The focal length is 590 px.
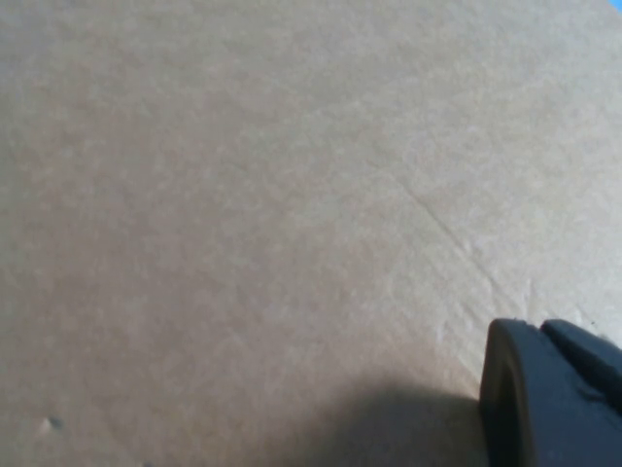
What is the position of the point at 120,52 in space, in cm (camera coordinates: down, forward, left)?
(-4.4, 13.9, 4.3)

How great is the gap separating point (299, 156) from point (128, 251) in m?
0.048

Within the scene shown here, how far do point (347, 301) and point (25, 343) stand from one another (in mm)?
60

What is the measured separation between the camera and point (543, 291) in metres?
0.142

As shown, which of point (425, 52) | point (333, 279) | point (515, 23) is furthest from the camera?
point (515, 23)

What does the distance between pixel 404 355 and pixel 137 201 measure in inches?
2.44

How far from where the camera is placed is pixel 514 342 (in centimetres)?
10.5

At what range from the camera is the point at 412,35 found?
0.184 metres

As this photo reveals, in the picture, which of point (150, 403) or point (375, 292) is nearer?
point (150, 403)

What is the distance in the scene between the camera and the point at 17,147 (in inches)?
4.59

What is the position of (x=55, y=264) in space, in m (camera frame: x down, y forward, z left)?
(0.004, 0.106, 0.044)

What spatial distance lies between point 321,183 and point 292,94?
0.093 feet

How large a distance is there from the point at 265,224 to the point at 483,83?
0.317 ft

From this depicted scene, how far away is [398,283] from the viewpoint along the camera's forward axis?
0.129m

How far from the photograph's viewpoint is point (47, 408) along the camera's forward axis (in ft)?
0.306

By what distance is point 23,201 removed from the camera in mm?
111

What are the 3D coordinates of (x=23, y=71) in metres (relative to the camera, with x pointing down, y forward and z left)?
(-0.036, 0.127, 0.060)

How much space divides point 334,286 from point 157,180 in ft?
0.141

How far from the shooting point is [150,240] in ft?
0.375

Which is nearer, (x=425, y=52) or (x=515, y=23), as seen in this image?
(x=425, y=52)

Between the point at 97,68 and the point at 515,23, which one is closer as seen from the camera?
the point at 97,68

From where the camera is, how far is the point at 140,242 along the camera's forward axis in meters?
0.113

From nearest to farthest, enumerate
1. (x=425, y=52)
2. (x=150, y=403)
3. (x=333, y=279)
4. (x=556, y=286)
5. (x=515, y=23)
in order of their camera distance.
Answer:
(x=150, y=403)
(x=333, y=279)
(x=556, y=286)
(x=425, y=52)
(x=515, y=23)
